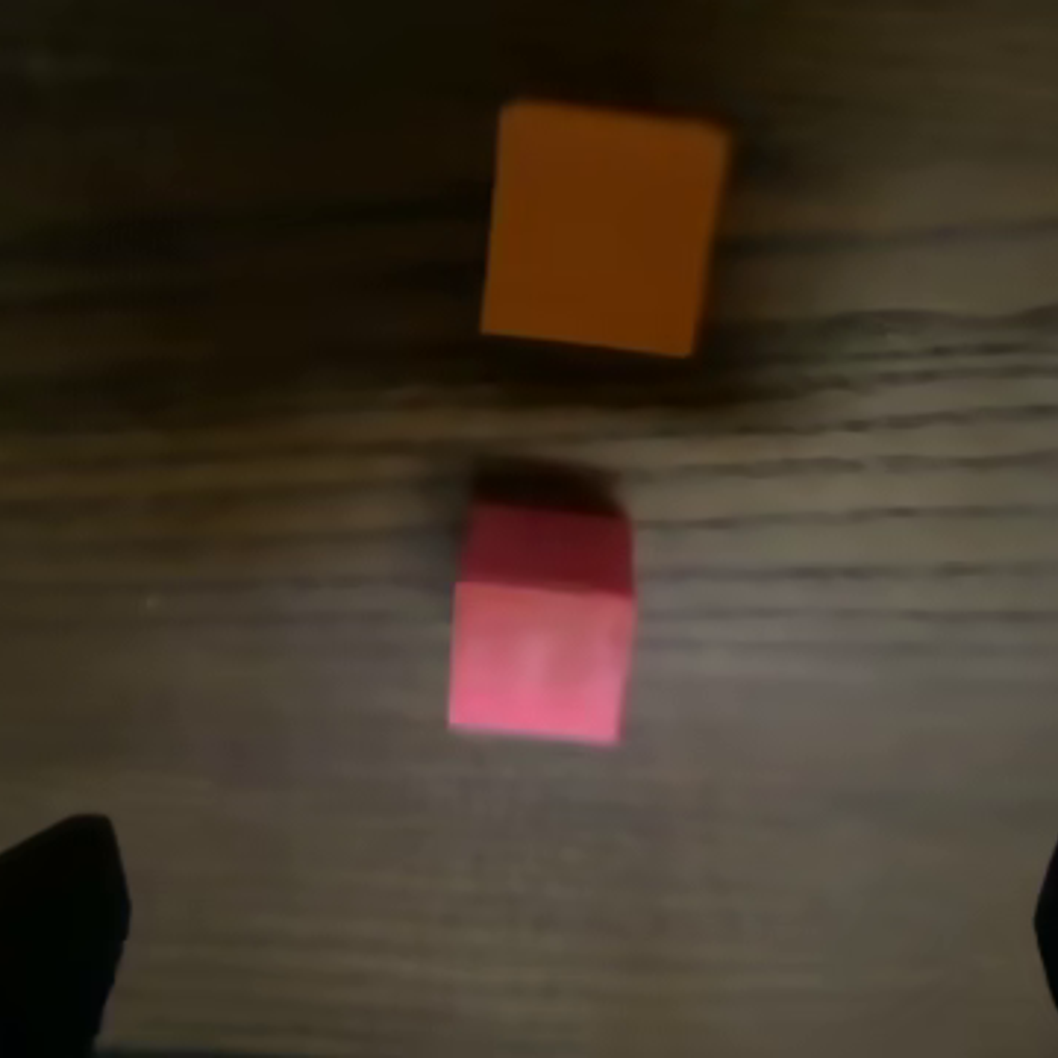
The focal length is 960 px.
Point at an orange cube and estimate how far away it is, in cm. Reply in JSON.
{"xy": [606, 180], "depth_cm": 10.9}
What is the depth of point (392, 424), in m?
0.15
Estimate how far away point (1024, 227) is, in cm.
13.7
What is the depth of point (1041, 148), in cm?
13.2
